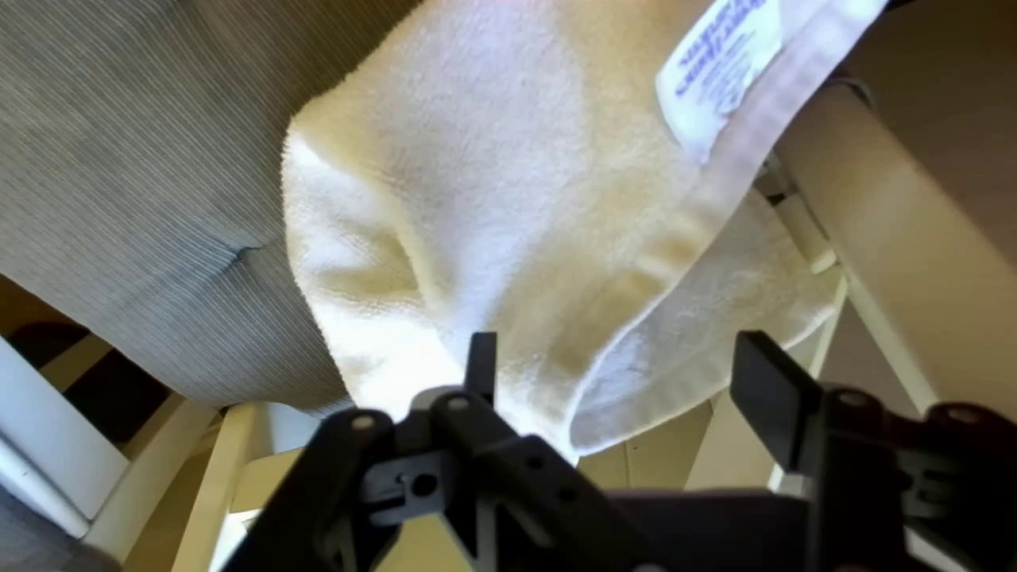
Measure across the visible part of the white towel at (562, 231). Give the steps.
True span ≈ 17.8 cm
Opposite edges: (285, 231), (785, 231)
Apparent span = 785 - 285 = 500 px
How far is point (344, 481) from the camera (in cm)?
9.6
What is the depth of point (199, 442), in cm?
74.3
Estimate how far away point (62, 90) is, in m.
0.23
